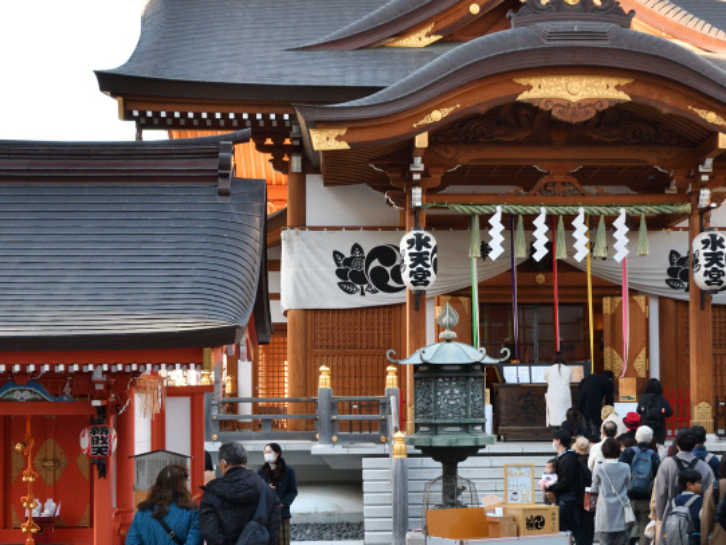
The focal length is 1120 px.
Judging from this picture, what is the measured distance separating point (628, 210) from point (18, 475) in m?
11.5

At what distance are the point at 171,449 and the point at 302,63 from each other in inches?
417

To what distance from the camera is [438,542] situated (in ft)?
31.2

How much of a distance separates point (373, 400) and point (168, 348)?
867 cm

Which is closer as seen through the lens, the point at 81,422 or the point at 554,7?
the point at 81,422

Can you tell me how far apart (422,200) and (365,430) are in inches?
175

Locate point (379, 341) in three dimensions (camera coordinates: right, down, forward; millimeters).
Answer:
(278, 1191, 19196)

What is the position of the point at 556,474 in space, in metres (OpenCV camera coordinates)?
(2.21, 2.31, 12.65)

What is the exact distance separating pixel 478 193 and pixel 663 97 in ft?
11.8

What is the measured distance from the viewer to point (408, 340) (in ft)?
56.5

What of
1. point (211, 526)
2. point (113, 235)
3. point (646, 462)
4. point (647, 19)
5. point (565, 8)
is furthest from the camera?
point (647, 19)

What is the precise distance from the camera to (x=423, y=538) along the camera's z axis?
1001 cm

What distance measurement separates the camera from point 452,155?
1770 cm

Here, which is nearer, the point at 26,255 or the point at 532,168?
the point at 26,255

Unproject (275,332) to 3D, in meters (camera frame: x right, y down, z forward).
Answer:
(-1.67, 1.15, 21.41)

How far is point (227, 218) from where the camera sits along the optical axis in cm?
928

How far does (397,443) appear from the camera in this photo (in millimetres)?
14402

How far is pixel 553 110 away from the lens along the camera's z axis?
16.6m

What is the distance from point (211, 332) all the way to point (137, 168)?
2816mm

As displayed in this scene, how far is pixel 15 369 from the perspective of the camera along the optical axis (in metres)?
7.85

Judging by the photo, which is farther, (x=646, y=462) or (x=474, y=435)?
(x=646, y=462)

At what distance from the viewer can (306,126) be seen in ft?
54.1

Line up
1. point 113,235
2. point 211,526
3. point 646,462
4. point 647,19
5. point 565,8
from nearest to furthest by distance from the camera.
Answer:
1. point 211,526
2. point 113,235
3. point 646,462
4. point 565,8
5. point 647,19
